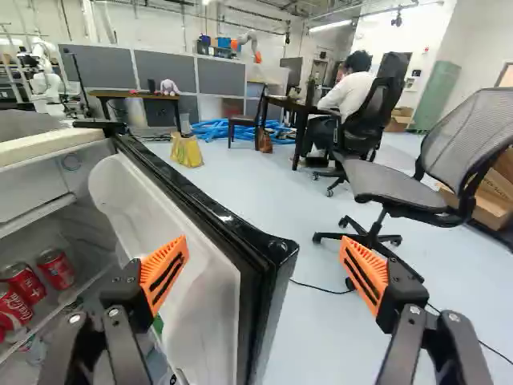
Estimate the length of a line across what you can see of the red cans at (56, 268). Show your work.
Real span: about 10.7 cm
Edges: (45, 251), (68, 286)
Span in pixels = sqrt((68 - 45)^2 + (286 - 251)^2) = 42 px
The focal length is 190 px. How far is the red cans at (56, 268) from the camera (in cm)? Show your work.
Depth = focal length * real span / span in pixels = 190 * 10.7 / 42 = 48.4 cm
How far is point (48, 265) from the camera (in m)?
0.448
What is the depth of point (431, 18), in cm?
437.9
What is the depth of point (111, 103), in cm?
274.5
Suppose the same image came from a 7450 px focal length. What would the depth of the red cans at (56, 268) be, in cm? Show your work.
Depth = focal length * real span / span in pixels = 7450 * 10.7 / 42 = 1898.0 cm
